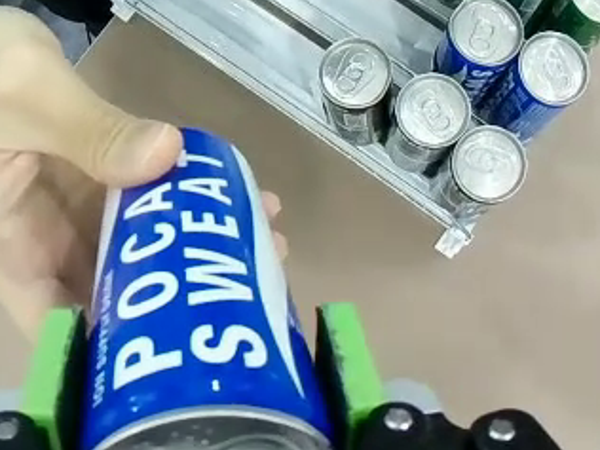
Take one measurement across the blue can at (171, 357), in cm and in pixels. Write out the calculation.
Real size ≈ 4.4 cm
Edges: (84, 384), (295, 321)
Size in pixels = √((295 - 84)² + (384 - 321)²) = 220 px
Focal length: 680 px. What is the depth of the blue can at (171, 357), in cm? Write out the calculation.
Depth = focal length · real size / size in pixels = 680 · 4.4 / 220 = 13.6 cm
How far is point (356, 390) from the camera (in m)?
0.115
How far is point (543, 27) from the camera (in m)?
0.488
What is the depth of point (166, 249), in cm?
14.7
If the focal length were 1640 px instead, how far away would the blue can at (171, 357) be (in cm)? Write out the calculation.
Depth = focal length · real size / size in pixels = 1640 · 4.4 / 220 = 32.8 cm
